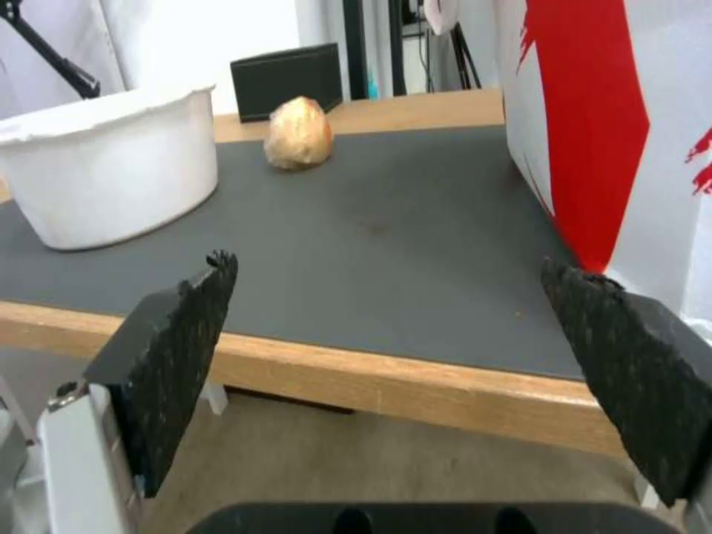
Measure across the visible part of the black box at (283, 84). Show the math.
Physical size ≈ 22.5 cm
Edges: (235, 92), (340, 75)
Size in the image = √((340 - 235)² + (92 - 75)²) = 106 px
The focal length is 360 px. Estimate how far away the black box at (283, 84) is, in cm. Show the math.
Distance from the camera = focal length × physical size / size in the image = 360 × 22.5 / 106 = 76.4 cm
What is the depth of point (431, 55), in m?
1.995
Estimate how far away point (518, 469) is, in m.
0.975
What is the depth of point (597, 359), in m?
0.095
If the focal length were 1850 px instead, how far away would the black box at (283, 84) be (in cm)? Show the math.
Distance from the camera = focal length × physical size / size in the image = 1850 × 22.5 / 106 = 392.7 cm
